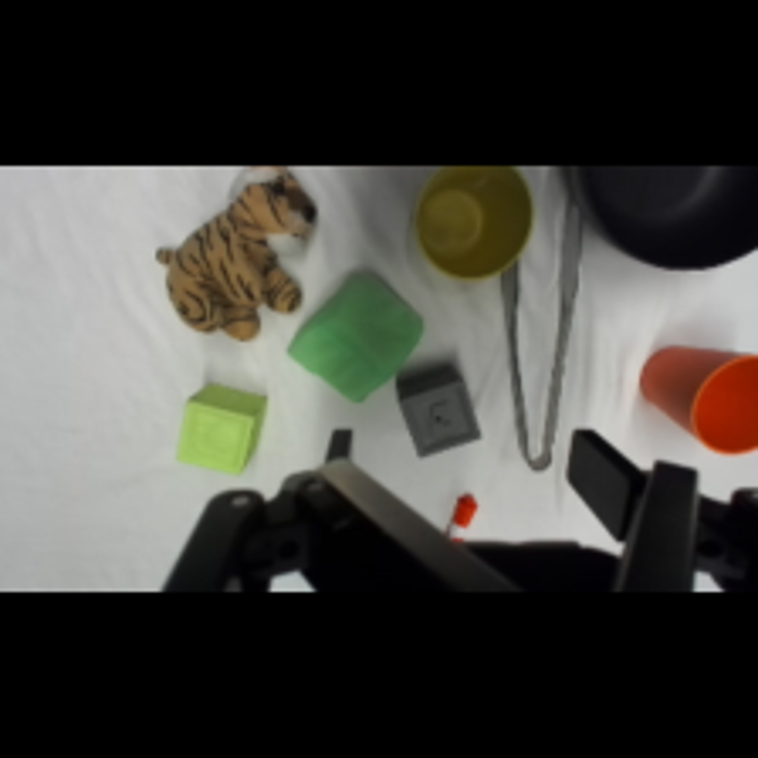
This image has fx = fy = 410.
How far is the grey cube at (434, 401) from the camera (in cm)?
35.4
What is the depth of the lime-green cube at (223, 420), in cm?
34.9
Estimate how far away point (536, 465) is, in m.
0.409
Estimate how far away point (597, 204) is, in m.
0.335
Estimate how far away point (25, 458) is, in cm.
39.2
